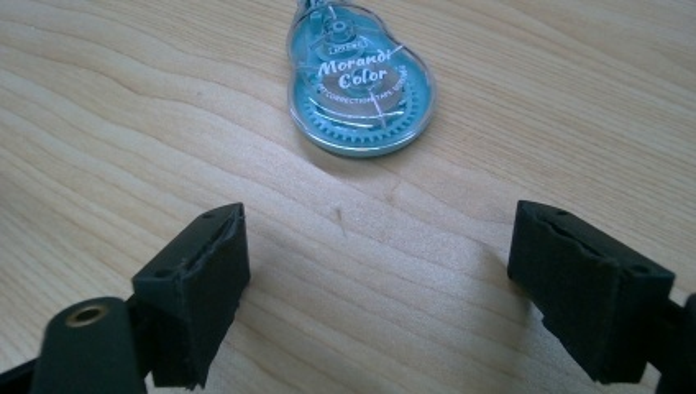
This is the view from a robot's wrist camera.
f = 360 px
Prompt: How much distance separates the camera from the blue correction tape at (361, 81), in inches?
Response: 4.7 in

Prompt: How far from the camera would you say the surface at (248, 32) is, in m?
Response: 0.158 m

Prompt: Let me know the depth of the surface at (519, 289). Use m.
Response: 0.102 m

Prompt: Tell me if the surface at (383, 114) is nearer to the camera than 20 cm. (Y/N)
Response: Y

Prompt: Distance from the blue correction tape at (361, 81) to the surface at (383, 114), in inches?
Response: 0.5 in

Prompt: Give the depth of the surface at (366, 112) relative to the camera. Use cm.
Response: 11.8 cm

